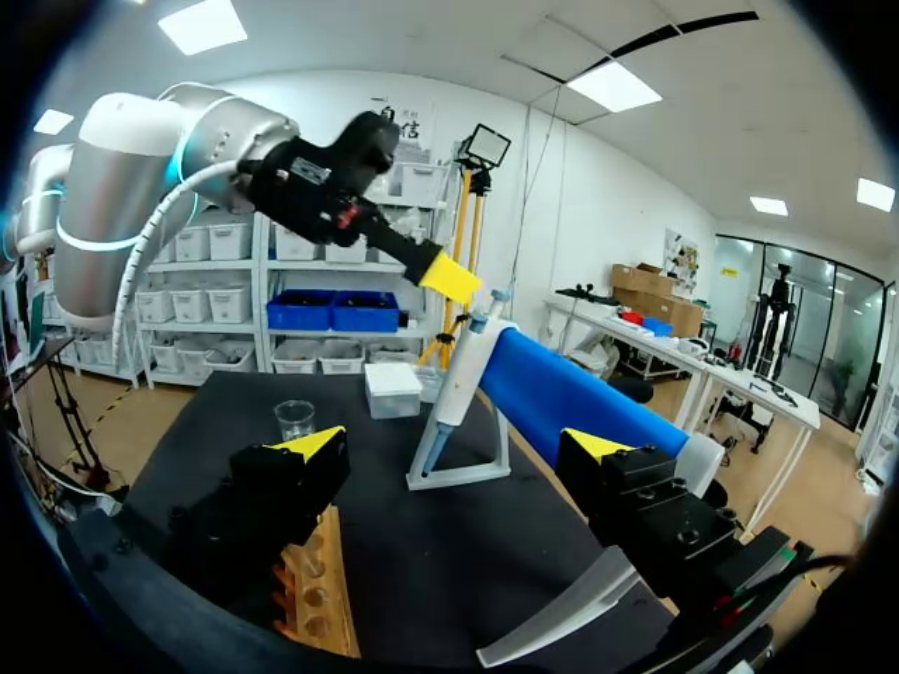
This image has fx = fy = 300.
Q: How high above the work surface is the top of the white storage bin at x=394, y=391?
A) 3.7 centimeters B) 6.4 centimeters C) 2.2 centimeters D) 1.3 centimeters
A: B)
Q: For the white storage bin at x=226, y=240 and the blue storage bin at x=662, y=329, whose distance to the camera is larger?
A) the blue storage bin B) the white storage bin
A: A)
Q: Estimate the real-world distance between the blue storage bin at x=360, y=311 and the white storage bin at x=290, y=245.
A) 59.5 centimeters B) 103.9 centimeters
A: A)
